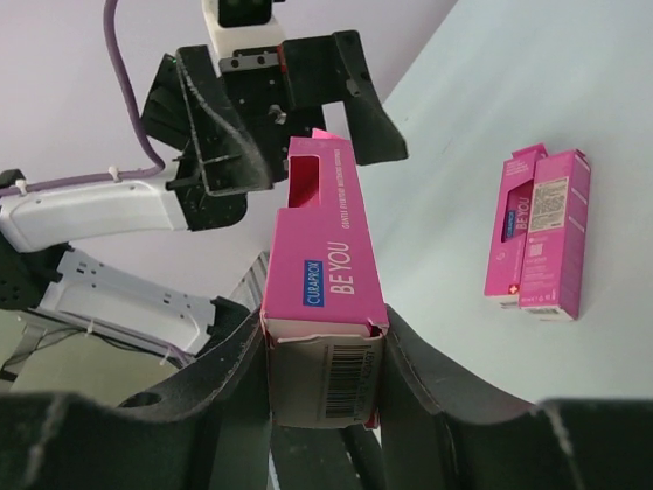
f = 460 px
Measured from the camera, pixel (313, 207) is 0.169 m away.
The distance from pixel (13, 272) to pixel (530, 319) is 0.511 m.
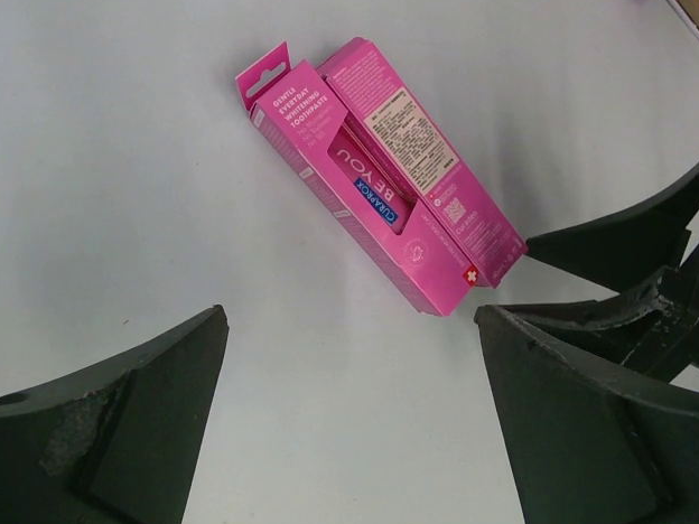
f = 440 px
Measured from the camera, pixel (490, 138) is 0.307 m away.
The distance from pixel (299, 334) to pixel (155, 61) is 0.166 m.
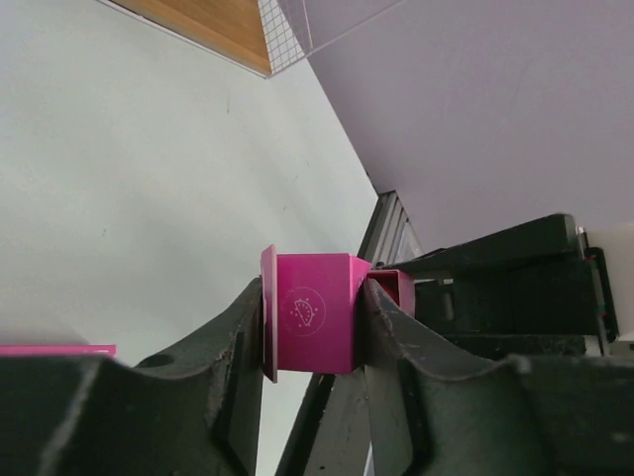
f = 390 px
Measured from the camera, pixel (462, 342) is 0.222 m away.
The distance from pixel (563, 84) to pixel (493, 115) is 0.109 m.
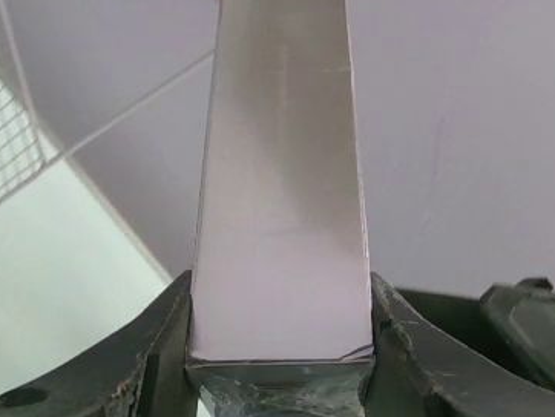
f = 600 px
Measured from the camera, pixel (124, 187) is 0.639 m away.
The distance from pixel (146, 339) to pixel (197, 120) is 0.518 m.
